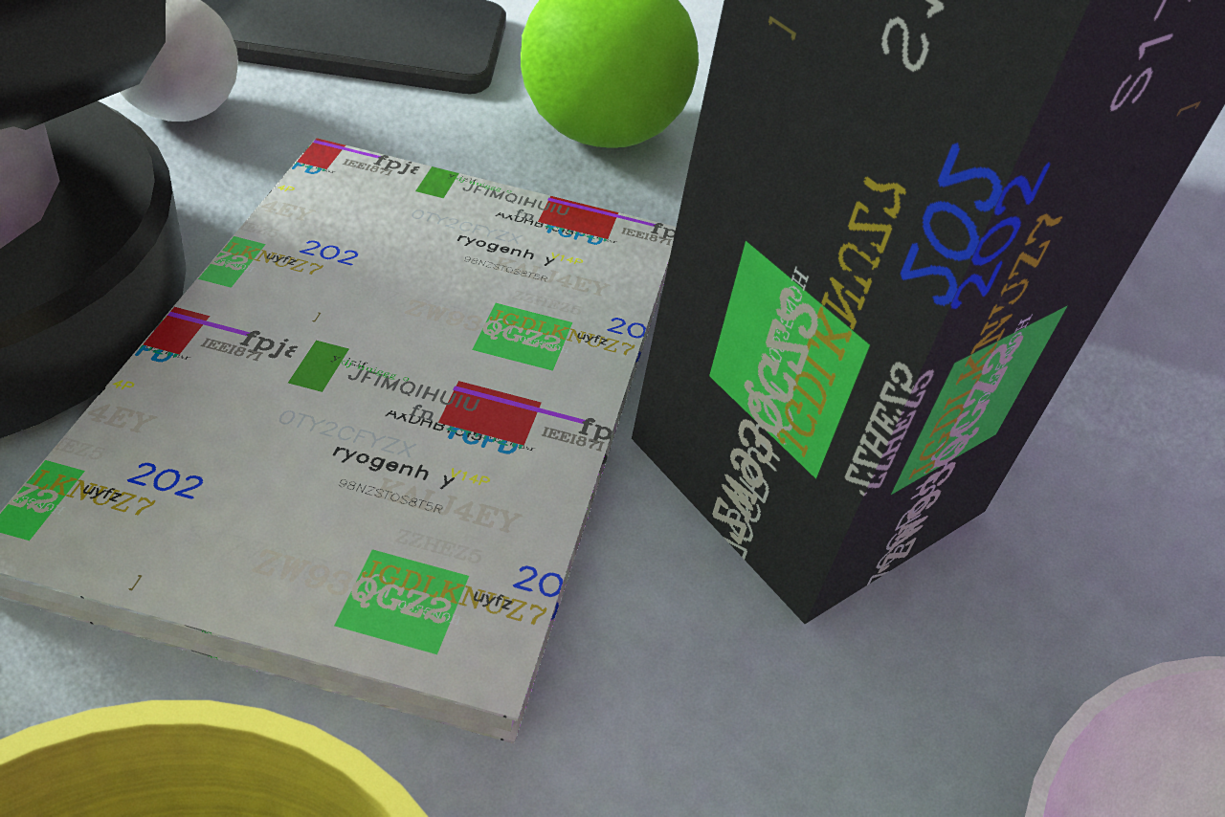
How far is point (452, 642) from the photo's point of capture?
23.9 cm

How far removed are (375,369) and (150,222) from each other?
7.1cm

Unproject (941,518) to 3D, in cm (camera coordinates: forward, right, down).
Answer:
(28.0, 8.5, 2.8)

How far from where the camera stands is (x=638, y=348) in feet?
1.033

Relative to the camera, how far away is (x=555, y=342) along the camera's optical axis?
1.023 ft

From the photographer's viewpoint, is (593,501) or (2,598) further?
(593,501)

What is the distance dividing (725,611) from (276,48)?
282mm

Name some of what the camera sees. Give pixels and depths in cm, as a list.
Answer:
- book [357, 440]: 27.6 cm
- phone [372, 38]: 42.6 cm

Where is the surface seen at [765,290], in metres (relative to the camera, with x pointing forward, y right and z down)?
(0.235, 0.033, -0.025)

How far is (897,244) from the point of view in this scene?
200 millimetres

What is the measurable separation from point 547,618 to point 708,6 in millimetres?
354

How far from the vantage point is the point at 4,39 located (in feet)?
0.772

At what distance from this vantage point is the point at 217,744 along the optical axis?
12.8cm

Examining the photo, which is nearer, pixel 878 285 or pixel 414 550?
pixel 878 285

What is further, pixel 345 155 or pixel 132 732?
pixel 345 155

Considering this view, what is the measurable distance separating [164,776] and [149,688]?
0.111m

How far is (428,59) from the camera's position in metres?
0.420

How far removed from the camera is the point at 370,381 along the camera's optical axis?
0.291 m
